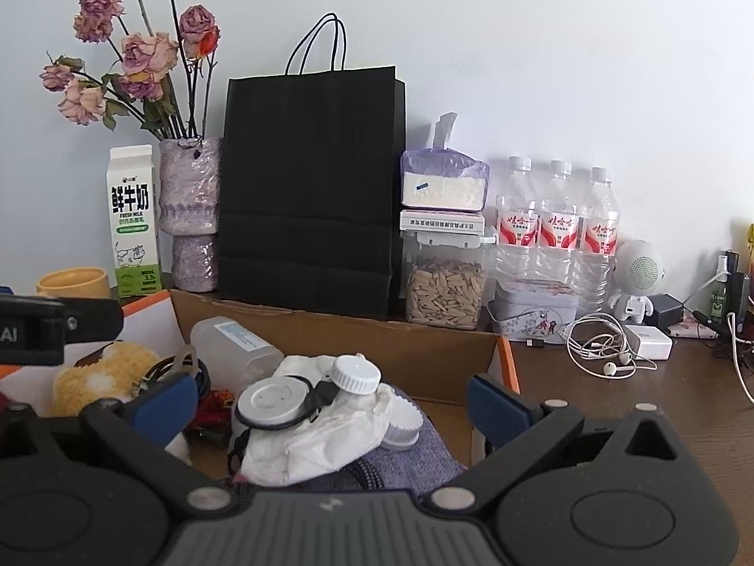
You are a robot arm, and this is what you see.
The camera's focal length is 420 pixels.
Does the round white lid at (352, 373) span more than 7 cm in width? No.
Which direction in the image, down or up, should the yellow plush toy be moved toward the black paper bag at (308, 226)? up
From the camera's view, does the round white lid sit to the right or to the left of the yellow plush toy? right
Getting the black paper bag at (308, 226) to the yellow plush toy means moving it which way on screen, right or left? left
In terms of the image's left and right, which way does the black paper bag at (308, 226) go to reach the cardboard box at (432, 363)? right
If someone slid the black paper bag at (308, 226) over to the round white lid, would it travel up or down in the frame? down
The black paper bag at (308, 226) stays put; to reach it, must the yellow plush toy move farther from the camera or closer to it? farther
